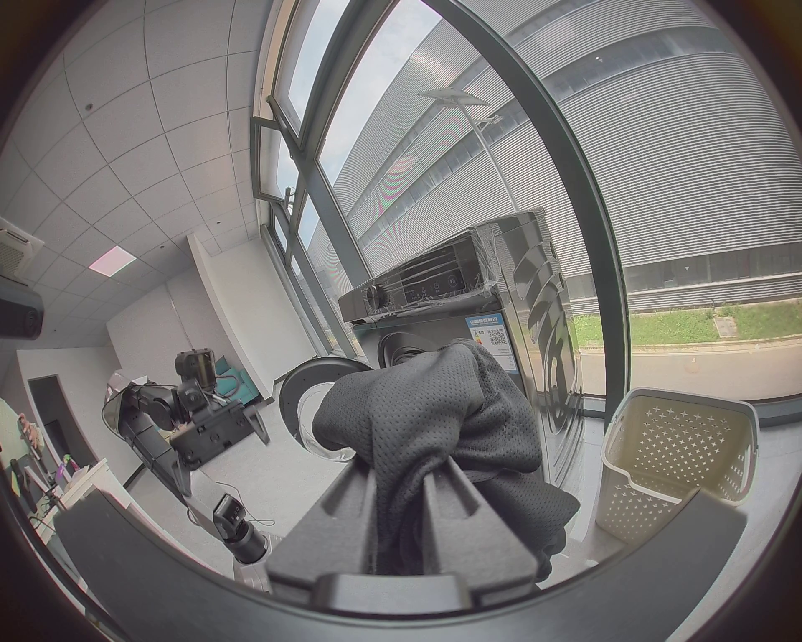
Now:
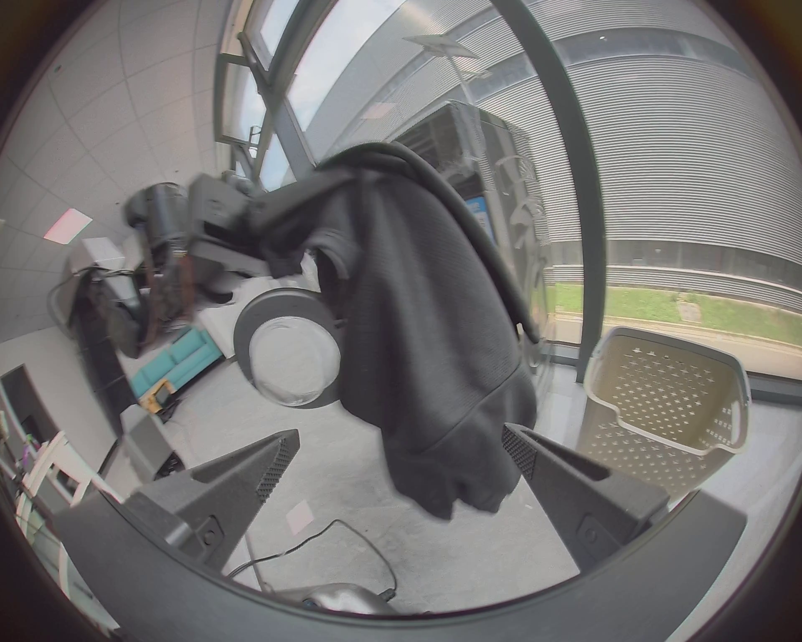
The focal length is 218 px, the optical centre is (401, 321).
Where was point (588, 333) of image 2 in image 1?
[612, 387]
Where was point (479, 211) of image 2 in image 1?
[497, 324]
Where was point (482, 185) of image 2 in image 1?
[500, 304]
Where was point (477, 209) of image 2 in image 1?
[495, 322]
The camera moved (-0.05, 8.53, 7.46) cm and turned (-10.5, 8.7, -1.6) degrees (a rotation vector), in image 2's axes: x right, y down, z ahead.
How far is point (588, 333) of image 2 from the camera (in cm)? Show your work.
In image 1: (612, 387)
Lens distortion: too large to triangulate
Depth by eye: about 47.8 cm
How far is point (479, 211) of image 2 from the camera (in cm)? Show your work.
In image 1: (497, 324)
Lens distortion: too large to triangulate
Depth by eye: about 24.0 cm
